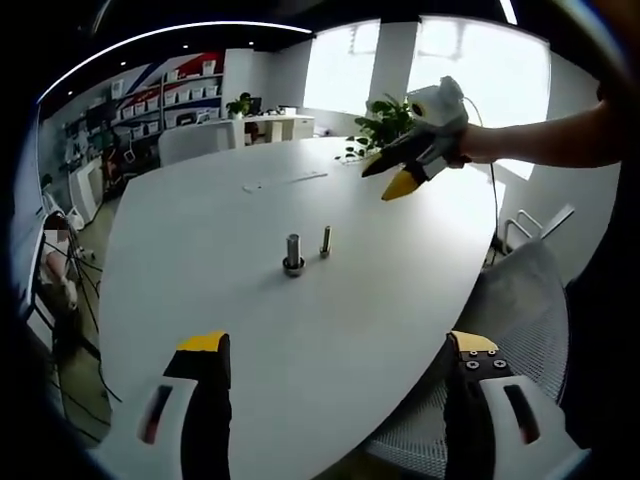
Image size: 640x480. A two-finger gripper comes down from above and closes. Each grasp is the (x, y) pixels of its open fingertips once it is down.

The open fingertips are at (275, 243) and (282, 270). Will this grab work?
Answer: No

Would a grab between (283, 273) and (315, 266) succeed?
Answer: No

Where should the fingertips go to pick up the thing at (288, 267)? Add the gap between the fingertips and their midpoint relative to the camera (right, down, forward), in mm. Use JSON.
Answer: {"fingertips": [[278, 255], [308, 252]], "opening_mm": 48, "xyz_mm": [-60, 14, 323]}

